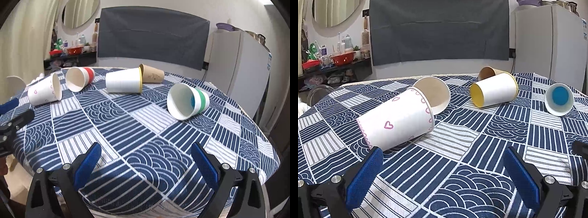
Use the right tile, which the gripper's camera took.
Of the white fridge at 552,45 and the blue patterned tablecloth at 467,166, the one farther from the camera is the white fridge.
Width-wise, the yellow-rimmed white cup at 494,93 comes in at 0.06 m.
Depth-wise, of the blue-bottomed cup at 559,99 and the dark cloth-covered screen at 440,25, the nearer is the blue-bottomed cup.
